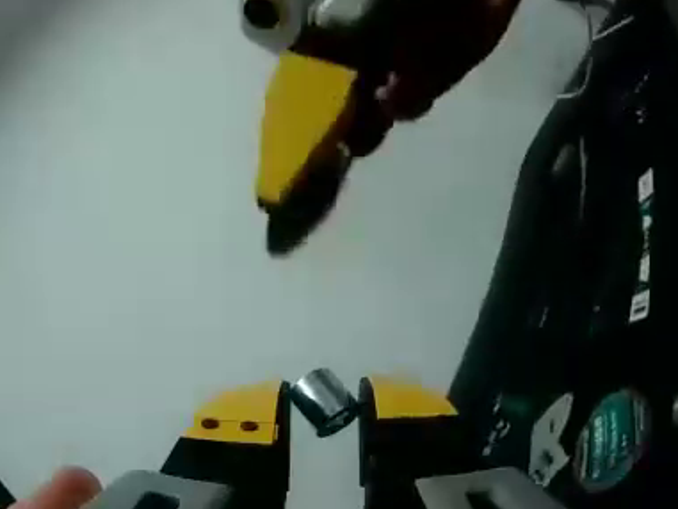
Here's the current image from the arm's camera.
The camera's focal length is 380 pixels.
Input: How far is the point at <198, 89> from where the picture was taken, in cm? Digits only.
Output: 73.6
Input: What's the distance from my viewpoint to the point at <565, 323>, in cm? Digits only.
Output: 24.2
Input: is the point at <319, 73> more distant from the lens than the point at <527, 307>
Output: No.
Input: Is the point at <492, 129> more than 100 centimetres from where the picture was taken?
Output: No.
